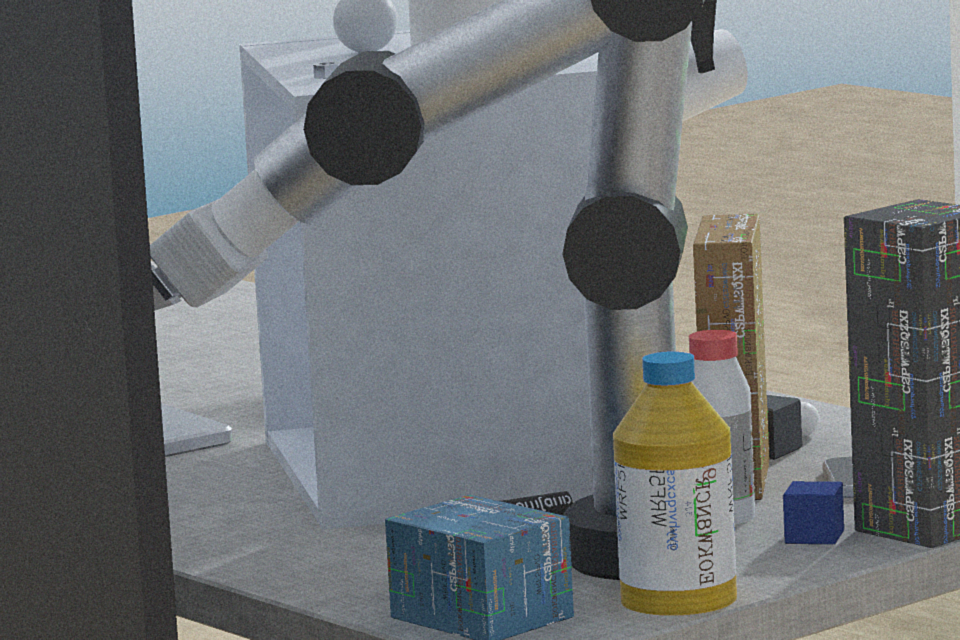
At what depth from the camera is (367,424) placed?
259.1 centimetres

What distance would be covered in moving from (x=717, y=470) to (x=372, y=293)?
1.024 ft

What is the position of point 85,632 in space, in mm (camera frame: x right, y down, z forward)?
(-206, 163, 2142)

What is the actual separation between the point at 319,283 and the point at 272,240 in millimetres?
116

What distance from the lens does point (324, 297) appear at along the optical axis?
2569mm

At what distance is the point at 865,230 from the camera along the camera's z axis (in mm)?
2474

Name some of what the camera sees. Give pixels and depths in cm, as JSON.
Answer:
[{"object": "block", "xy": [813, 512], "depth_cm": 249.8}, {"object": "box", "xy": [479, 568], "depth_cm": 232.8}]

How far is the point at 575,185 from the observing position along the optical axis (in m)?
2.59

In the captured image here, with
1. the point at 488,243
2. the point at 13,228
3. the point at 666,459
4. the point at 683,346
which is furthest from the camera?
the point at 683,346

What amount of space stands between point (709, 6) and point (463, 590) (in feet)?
2.88

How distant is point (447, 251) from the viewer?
2579mm

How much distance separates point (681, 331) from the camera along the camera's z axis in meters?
6.59

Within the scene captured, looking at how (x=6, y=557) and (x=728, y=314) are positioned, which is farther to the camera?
(x=728, y=314)

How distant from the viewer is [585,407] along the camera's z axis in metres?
2.62

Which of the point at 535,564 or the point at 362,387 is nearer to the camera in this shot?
the point at 535,564

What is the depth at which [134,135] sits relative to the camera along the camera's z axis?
6.734ft

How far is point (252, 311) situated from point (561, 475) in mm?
690

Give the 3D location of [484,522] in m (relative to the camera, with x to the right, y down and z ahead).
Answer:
(0.003, 0.117, 2.361)
